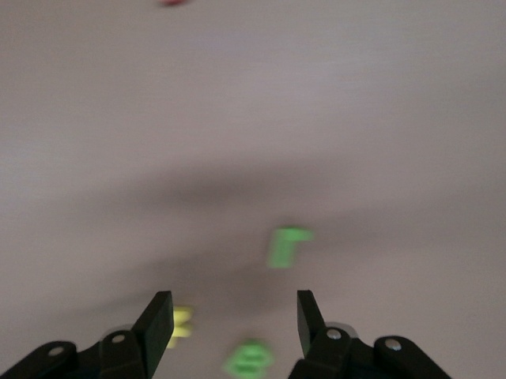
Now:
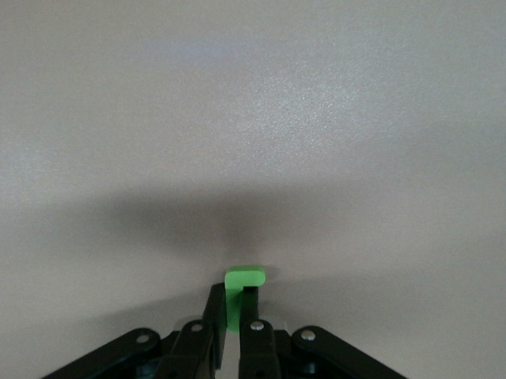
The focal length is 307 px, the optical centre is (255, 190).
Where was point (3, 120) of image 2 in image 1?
[32, 108]
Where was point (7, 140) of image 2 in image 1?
[34, 122]
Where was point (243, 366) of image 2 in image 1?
on the gripper
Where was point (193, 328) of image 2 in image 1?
on the gripper
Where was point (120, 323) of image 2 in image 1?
[113, 252]
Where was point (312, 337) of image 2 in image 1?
on the gripper
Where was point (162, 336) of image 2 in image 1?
on the gripper
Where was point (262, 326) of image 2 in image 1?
on the gripper
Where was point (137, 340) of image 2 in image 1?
on the gripper
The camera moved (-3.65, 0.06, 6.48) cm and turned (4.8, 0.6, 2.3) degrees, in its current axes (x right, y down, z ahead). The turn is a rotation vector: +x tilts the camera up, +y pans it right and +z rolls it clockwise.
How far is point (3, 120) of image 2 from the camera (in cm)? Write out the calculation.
Match in image 1: (32, 108)
Lens distortion: small
With the camera's turn undone = (32, 108) rotated by (-4.8, -0.6, -2.3) degrees = (28, 143)
Disparity in x = 28 − 3 = 25 px
Pixels from centre = 28 − 255 = -227 px
Depth = (focal length × move right − pixels from centre × move ahead) ÷ disparity = (307 × (-3.65) − (-227) × 6.48) ÷ 25 = (-1120.55 − (-1470.96)) ÷ 25 = 350.41 ÷ 25 = 14.0 cm
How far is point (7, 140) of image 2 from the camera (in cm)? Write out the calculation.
Match in image 1: (34, 122)
Lens distortion: small
With the camera's turn undone = (34, 122) rotated by (-4.8, -0.6, -2.3) degrees = (30, 157)
Disparity in x = 30 − 7 = 23 px
Pixels from centre = 30 − 255 = -225 px
Depth = (focal length × move right − pixels from centre × move ahead) ÷ disparity = (307 × (-3.65) − (-225) × 6.48) ÷ 23 = (-1120.55 − (-1458)) ÷ 23 = 337.45 ÷ 23 = 14.7 cm
